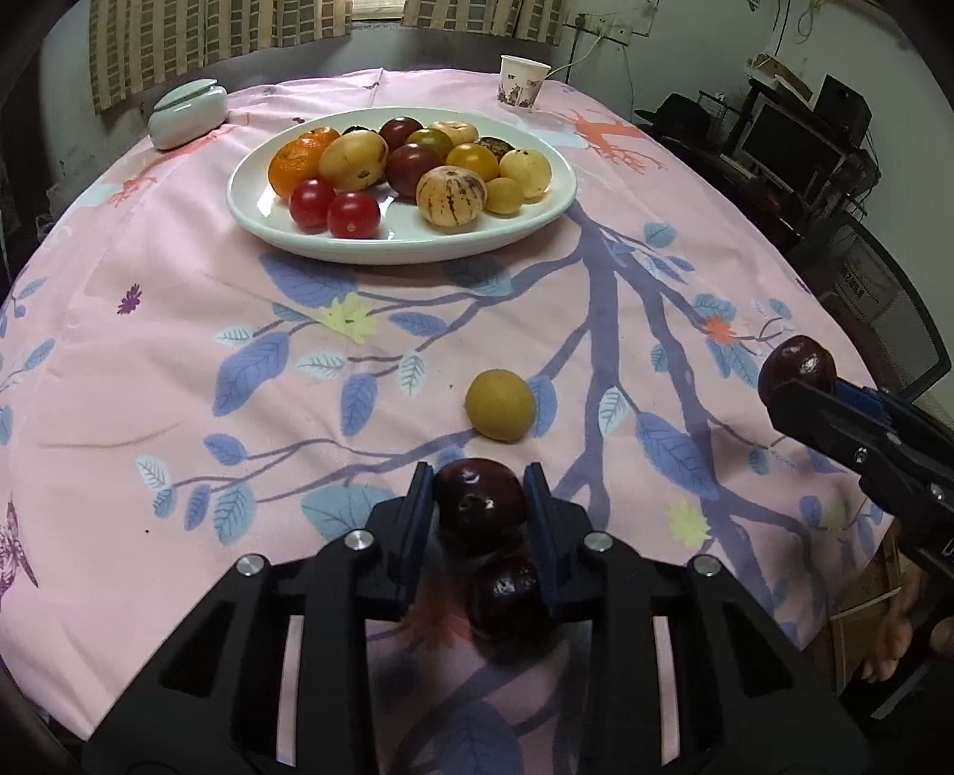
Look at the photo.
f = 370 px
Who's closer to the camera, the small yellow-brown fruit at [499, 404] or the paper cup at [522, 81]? the small yellow-brown fruit
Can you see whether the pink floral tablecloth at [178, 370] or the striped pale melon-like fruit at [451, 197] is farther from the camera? the striped pale melon-like fruit
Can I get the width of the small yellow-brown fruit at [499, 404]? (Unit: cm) 2.8 centimeters
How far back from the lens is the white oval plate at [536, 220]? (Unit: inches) 7.2 inches
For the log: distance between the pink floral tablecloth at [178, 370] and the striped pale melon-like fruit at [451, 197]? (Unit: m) 0.173 meters
